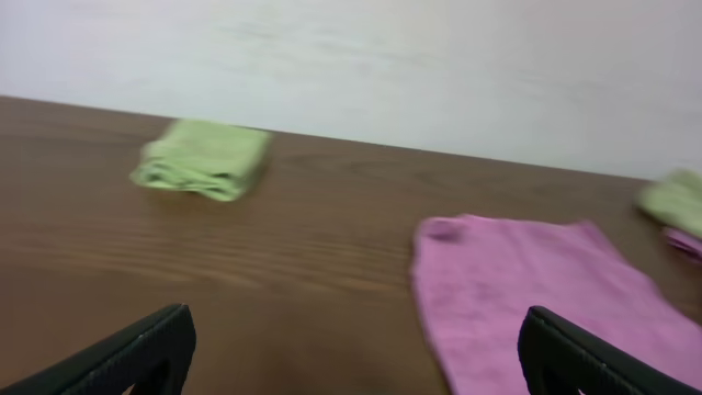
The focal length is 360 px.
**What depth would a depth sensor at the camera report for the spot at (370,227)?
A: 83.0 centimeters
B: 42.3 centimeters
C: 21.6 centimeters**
B

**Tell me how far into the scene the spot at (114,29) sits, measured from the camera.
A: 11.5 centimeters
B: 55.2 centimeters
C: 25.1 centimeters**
B

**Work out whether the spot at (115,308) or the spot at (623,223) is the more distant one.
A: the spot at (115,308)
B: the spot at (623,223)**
B

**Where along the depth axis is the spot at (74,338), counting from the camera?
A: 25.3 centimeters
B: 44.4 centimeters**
A

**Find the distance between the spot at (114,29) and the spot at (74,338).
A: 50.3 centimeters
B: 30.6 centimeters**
A

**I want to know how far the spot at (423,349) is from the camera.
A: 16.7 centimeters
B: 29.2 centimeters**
B

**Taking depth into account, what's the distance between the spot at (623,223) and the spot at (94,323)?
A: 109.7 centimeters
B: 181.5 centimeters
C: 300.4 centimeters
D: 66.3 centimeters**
D

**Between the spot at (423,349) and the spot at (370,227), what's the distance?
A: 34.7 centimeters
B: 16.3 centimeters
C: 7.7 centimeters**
B

